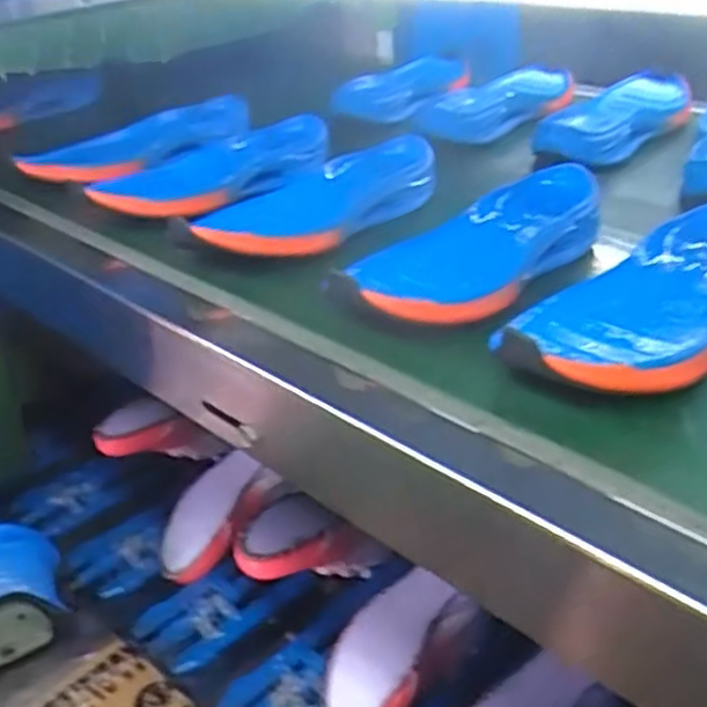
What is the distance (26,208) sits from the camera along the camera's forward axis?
769 mm

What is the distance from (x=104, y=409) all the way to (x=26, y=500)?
0.477 feet

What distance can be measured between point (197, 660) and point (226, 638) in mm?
38

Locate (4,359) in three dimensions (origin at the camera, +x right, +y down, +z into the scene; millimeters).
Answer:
(-401, 7, 933)

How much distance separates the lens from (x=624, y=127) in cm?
77.5

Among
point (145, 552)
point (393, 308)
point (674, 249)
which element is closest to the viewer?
point (393, 308)

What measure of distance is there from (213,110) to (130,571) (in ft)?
1.680

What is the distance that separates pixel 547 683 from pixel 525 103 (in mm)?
578

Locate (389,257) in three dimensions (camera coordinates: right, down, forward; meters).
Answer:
(0.025, -0.066, 0.561)

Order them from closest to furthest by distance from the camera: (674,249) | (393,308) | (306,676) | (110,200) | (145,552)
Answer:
(393,308)
(674,249)
(110,200)
(306,676)
(145,552)

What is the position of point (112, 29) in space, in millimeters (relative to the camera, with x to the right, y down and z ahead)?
(-279, -375, 931)

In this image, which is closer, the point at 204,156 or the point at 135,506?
the point at 204,156

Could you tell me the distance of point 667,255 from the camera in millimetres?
547

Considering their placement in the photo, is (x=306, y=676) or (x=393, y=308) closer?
(x=393, y=308)

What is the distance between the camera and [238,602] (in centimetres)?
87.0

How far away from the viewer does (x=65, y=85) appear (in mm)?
994

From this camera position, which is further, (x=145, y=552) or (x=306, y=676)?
(x=145, y=552)

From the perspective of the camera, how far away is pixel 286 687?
2.529 ft

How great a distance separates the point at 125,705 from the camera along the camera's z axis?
73.5 cm

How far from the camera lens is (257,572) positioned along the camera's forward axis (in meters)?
0.774

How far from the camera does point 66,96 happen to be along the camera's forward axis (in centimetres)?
101.9

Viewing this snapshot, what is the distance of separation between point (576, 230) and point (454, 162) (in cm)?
21.9

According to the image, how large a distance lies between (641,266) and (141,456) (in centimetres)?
71.6
